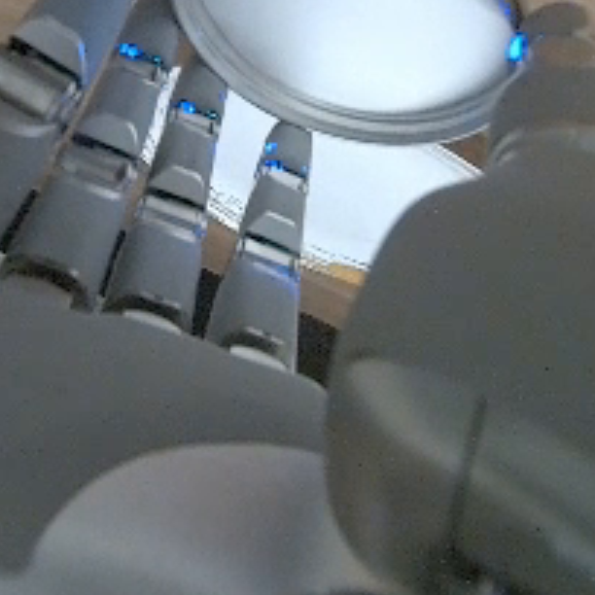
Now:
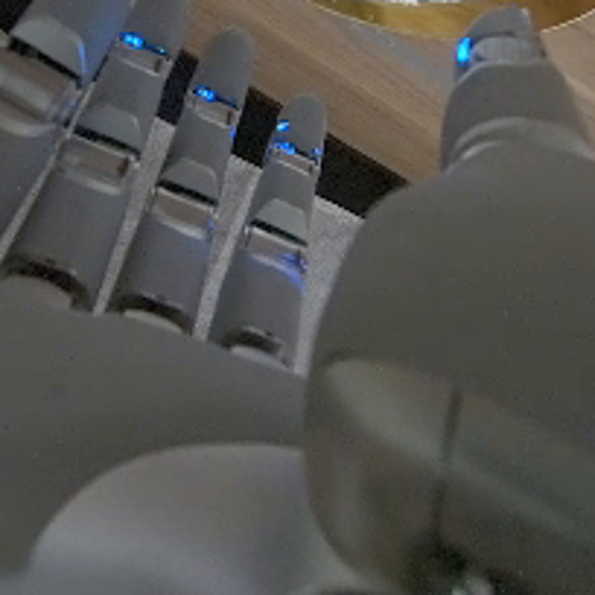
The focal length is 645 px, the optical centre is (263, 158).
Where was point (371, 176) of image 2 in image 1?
hidden
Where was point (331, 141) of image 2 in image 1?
hidden
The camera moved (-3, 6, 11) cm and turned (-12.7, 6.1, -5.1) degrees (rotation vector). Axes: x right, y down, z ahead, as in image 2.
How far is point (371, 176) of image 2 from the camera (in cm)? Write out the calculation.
In image 1: hidden, so can't triangulate
Depth ≈ 67.7 cm
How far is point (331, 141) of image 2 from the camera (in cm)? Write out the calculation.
In image 1: hidden, so can't triangulate
Depth ≈ 66.5 cm
